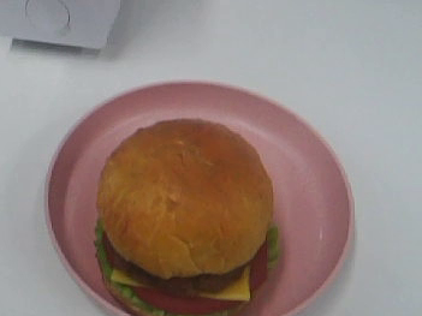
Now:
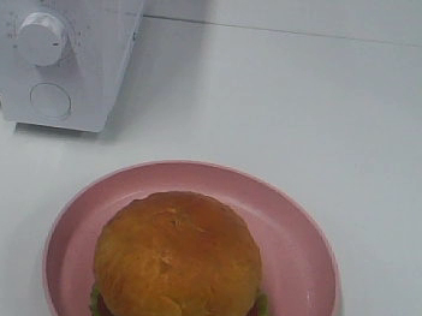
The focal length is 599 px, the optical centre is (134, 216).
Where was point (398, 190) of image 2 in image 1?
[421, 110]
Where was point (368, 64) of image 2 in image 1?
out of view
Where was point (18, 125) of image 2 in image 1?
[14, 41]
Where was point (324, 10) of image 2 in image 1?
out of view
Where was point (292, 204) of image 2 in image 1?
[308, 129]
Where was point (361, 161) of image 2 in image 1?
[382, 78]
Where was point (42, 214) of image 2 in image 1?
[43, 140]
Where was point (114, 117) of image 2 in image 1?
[118, 30]
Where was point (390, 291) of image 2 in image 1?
[406, 220]
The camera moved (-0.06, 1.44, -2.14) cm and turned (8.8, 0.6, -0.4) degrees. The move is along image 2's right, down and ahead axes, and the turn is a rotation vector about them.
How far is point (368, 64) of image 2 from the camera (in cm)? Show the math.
In image 1: out of view, so can't triangulate
Depth by eye ≈ 65.3 cm
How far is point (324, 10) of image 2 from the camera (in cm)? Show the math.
In image 1: out of view, so can't triangulate
Depth by eye ≈ 73.2 cm
